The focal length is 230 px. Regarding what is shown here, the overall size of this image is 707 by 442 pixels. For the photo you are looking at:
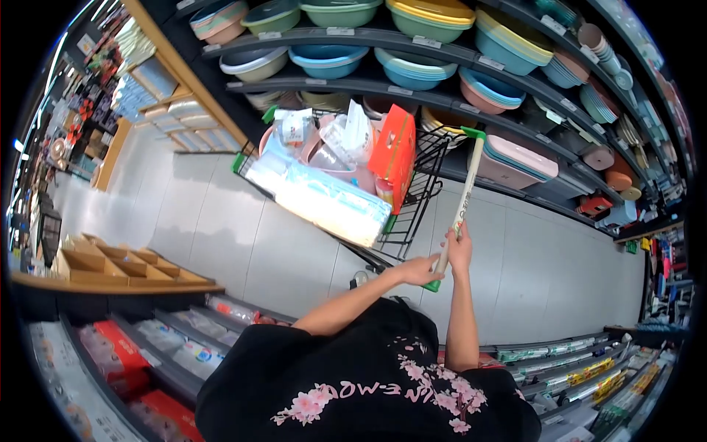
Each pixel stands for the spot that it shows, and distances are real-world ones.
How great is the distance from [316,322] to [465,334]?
31.5 cm

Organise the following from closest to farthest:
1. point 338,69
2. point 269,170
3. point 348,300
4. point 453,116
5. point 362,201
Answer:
point 348,300
point 362,201
point 269,170
point 338,69
point 453,116

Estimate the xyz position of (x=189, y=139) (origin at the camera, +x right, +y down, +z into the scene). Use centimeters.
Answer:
(-138.9, -70.8, 139.6)

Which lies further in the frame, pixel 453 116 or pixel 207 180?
pixel 207 180

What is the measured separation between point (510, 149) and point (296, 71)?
3.959 ft

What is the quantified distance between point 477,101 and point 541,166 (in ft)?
2.069

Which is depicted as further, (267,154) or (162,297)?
(162,297)

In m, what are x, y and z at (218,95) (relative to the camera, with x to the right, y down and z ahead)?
(-0.807, -0.747, 0.975)

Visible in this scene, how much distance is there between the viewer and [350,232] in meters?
0.608

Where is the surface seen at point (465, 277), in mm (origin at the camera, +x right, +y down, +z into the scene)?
(243, 118, 467)

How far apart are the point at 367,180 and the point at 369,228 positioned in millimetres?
157

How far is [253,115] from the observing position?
1.243 metres

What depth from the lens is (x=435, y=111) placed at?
3.503ft

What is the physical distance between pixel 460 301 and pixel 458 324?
0.053m

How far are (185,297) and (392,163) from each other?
140.8cm

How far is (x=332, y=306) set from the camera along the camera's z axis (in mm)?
423

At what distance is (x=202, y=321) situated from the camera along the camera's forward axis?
89.9 centimetres

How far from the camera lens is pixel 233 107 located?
3.670 feet

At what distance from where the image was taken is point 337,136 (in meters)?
0.700

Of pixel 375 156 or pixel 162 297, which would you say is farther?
pixel 162 297

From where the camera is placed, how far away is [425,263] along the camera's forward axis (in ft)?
1.702

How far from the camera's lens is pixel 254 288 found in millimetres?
1365

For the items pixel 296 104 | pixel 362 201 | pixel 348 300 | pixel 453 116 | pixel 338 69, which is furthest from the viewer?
pixel 296 104
